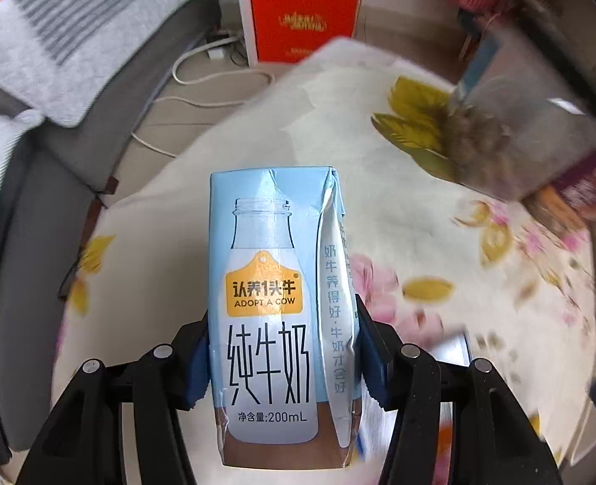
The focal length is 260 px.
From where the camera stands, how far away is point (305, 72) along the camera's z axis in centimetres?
23.1

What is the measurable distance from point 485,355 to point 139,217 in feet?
0.999

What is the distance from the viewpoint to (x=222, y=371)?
0.076 metres

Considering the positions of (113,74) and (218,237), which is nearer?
(218,237)

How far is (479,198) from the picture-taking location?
18.8cm

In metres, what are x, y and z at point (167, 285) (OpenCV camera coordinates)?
(-0.093, 0.031, 0.167)

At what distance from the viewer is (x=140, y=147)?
0.502 metres

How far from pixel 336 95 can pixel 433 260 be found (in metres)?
0.172

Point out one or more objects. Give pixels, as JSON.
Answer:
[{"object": "red box", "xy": [303, 14]}]

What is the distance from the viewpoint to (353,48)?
252 millimetres

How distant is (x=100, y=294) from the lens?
0.161 m

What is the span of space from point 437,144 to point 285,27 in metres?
0.560

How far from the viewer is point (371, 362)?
77 mm

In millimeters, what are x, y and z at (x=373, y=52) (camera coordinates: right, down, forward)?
(96, -233, 246)

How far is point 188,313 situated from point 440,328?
17.8 centimetres

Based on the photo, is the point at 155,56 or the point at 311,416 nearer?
the point at 311,416

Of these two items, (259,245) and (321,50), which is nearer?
(259,245)

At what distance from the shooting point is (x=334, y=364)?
3.20 inches
